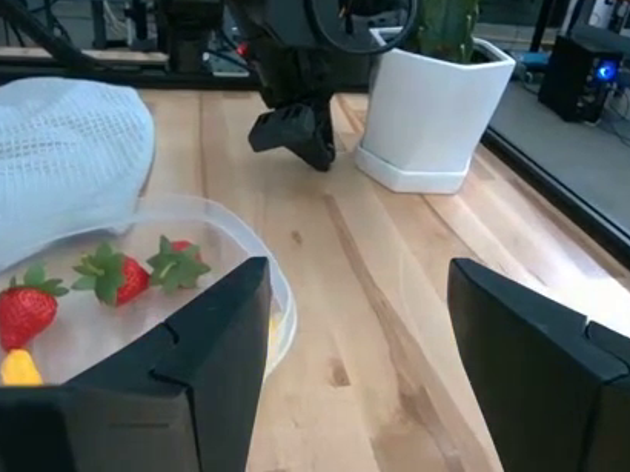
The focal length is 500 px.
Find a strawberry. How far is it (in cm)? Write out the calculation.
Location: (25, 309)
Edges: (7, 289), (45, 327)
Size in pixels = sqrt((45 - 7)**2 + (327 - 289)**2) = 54 px
Actual size ~ 3.0 cm
Depth = focal length * actual size / size in pixels = 500 * 3.0 / 54 = 27.8 cm
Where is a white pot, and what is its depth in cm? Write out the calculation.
Location: (435, 97)
Edges: (371, 85), (482, 134)
Size in pixels = sqrt((482 - 371)**2 + (134 - 85)**2) = 121 px
Actual size ~ 11.3 cm
Depth = focal length * actual size / size in pixels = 500 * 11.3 / 121 = 46.7 cm
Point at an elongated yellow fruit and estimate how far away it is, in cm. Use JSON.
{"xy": [17, 369], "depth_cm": 24.5}
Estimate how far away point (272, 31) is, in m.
0.383
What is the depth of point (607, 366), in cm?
6.3
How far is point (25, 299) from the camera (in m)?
0.278
